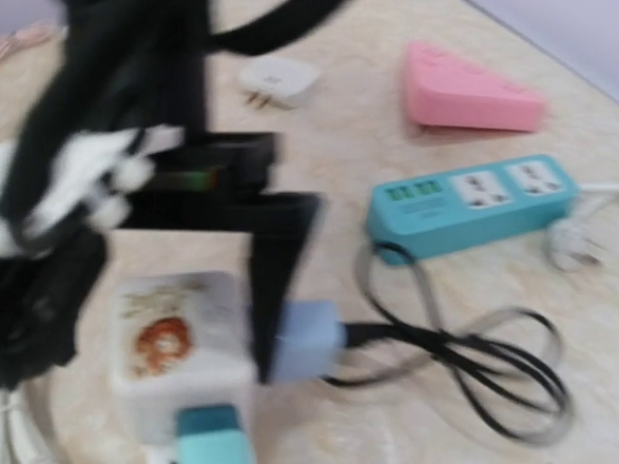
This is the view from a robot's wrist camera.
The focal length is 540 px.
Depth to the point at <28, 218>, please. Measure in centimetres. Round it. Leave out the unit.
Answer:
12
what depth is the point at <200, 429> at
Measure in centimetres. Round it. Leave out the unit.
Answer:
20
Depth to the point at <591, 304>, please. Measure in centimetres. Round it. Leave out the unit.
Answer:
34
Looking at this photo, what's the depth of the point at <420, 257>, in centimetres? Round it. Leave out the unit.
Answer:
36
Range to the point at <469, 79>, in centimetres? Round it. Leave out the unit.
Answer:
45
Tell me the distance from the viewpoint to the point at <12, 91>. Measure in centimetres. Round it. Leave out the unit.
Answer:
48
